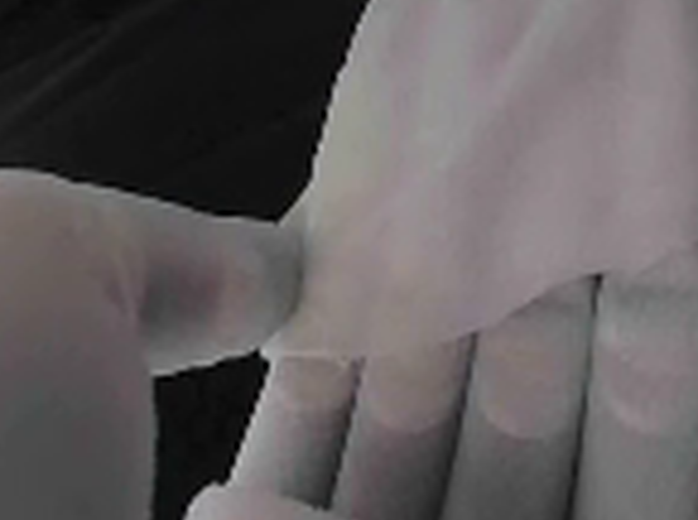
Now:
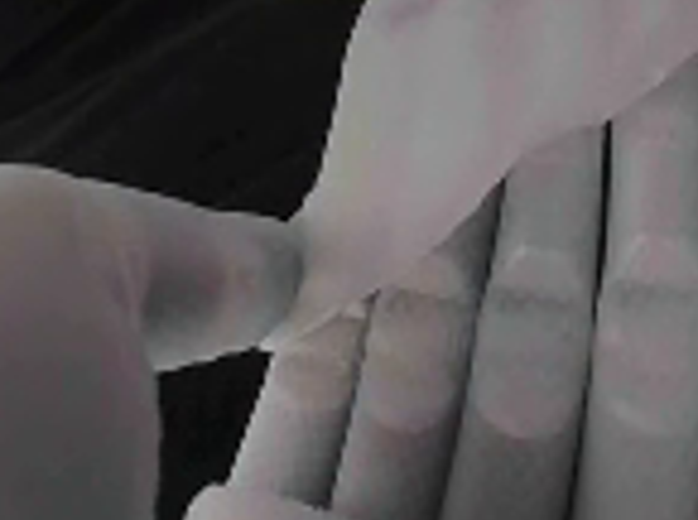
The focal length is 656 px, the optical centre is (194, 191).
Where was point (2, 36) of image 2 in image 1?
out of view
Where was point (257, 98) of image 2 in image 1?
[262, 52]
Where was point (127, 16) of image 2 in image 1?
out of view
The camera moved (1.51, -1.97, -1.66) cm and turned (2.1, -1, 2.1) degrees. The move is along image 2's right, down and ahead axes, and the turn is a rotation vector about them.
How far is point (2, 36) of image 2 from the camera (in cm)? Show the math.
In image 1: out of view, so can't triangulate
Depth ≈ 140.6 cm
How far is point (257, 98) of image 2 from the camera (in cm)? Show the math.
In image 1: (262, 52)
Lens distortion: too large to triangulate
Depth ≈ 89.6 cm
